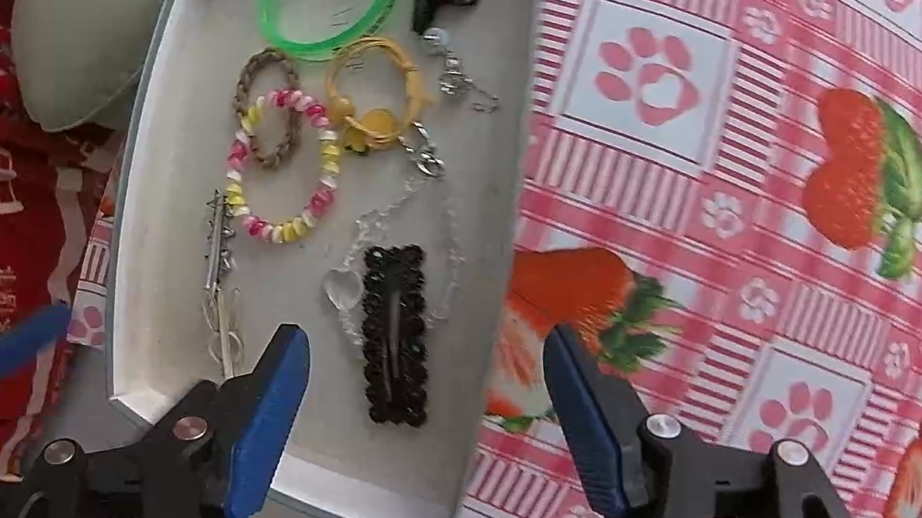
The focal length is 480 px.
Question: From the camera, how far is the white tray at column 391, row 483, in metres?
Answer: 0.206 metres

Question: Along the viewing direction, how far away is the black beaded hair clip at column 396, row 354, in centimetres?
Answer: 20.0 centimetres

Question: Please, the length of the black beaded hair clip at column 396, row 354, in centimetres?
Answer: 8.0 centimetres

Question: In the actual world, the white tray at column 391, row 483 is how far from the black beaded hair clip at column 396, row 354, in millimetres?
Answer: 71 millimetres

